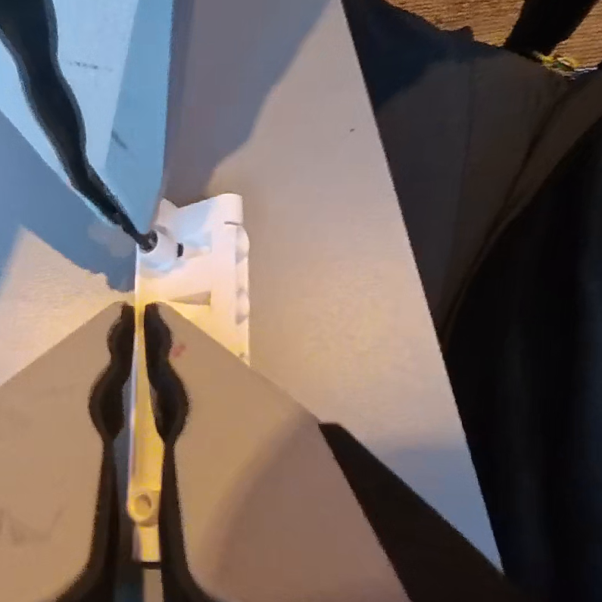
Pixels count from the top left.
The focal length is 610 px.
Need the closer of the point at (558,177) and the point at (436,441) to the camera.
[1] the point at (436,441)
[2] the point at (558,177)
1
Camera distance of the small black pin at pixel (149,243)?
[1] 28.0 cm
[2] 52.3 cm
[3] 15.0 cm
[4] 97.6 cm
3
Give me the depth of the point at (162,322).
[1] 12.0 cm
[2] 23.5 cm
[3] 6.1 cm
1
How far into the scene is the point at (308,34), counting from the camera?
[1] 19.4 cm
[2] 10.7 cm
1
Is the point at (192,75) further back in the scene than the point at (590,93)?
[1] No
[2] Yes
1
